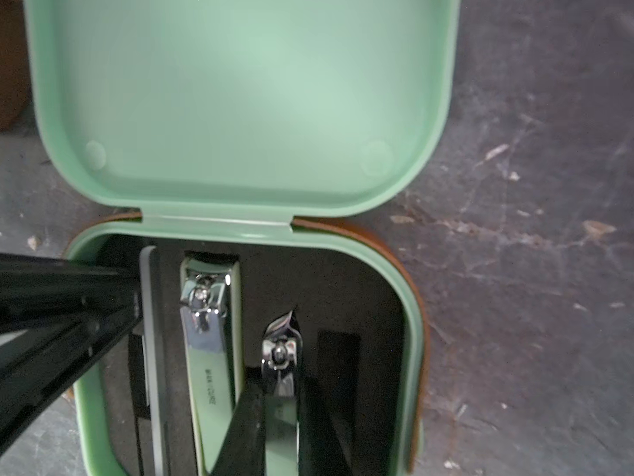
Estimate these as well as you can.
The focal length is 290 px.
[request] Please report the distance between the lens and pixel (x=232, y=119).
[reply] around 7.8 centimetres
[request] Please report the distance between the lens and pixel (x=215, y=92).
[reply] around 7.7 centimetres
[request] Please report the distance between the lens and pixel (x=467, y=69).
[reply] around 8.0 centimetres
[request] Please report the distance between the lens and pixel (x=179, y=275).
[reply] around 8.8 centimetres
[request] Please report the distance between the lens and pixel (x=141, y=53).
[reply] around 7.6 centimetres
